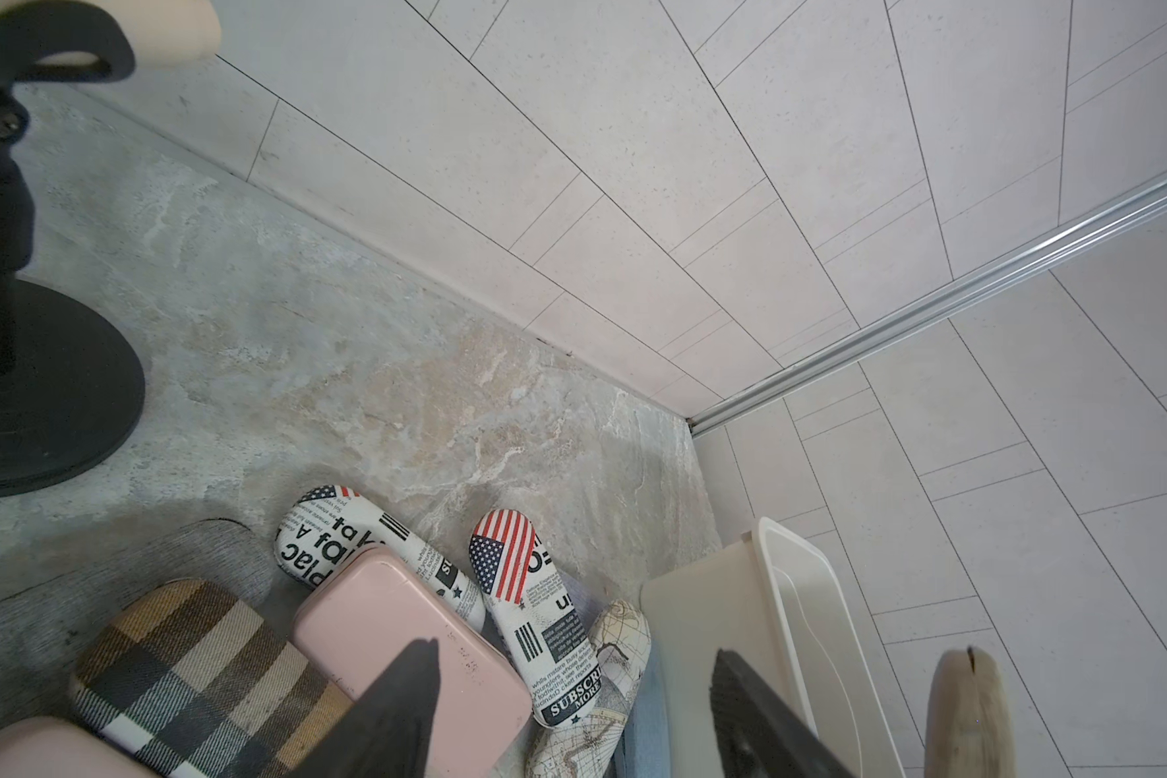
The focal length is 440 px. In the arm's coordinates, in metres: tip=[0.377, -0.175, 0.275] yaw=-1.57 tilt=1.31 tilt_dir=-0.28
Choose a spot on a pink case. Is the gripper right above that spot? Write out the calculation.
Pink case: pixel (370, 608)
Going straight down, the gripper lands at: (256, 739)
Gap right in the picture ≈ 0.034 m
Gap up in the picture ≈ 0.062 m
Picture right, in the arm's axes = (cos(yaw), sin(yaw)) = (cos(-1.57), sin(-1.57)) = (0.001, -1.000)
Picture up, in the arm's axes = (-sin(yaw), cos(yaw)) = (1.000, 0.001)
Move = gap right · picture right + gap up · picture up = 0.034 · (0.001, -1.000) + 0.062 · (1.000, 0.001) = (0.062, -0.034) m
New position = tip + move = (0.377, -0.175) + (0.062, -0.034) = (0.439, -0.209) m
Length of the move = √(0.062² + (-0.034)²) = 0.071 m
Lined up (within 0.02 m)? 0.071 ≥ 0.02, so no
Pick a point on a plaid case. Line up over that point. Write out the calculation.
Plaid case: pixel (195, 688)
Going straight down, the gripper lands at: (256, 739)
Gap right in the picture ≈ -0.033 m
Gap up in the picture ≈ 0.014 m
Picture right, in the arm's axes = (cos(yaw), sin(yaw)) = (cos(-1.57), sin(-1.57)) = (0.001, -1.000)
Picture up, in the arm's axes = (-sin(yaw), cos(yaw)) = (1.000, 0.001)
Move = gap right · picture right + gap up · picture up = -0.033 · (0.001, -1.000) + 0.014 · (1.000, 0.001) = (0.014, 0.033) m
New position = tip + move = (0.377, -0.175) + (0.014, 0.033) = (0.391, -0.142) m
Length of the move = √(0.014² + 0.033²) = 0.036 m
Lined up already (within 0.02 m)? 0.036 ≥ 0.02, so no
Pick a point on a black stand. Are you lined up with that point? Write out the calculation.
Black stand: pixel (80, 394)
Going straight down, the gripper lands at: (256, 739)
Gap right in the picture ≈ -0.137 m
Gap up in the picture ≈ 0.134 m
Picture right, in the arm's axes = (cos(yaw), sin(yaw)) = (cos(-1.57), sin(-1.57)) = (0.001, -1.000)
Picture up, in the arm's axes = (-sin(yaw), cos(yaw)) = (1.000, 0.001)
Move = gap right · picture right + gap up · picture up = -0.137 · (0.001, -1.000) + 0.134 · (1.000, 0.001) = (0.134, 0.137) m
New position = tip + move = (0.377, -0.175) + (0.134, 0.137) = (0.511, -0.038) m
Length of the move = √(0.134² + 0.137²) = 0.192 m
Lined up (within 0.02 m)? 0.192 ≥ 0.02, so no
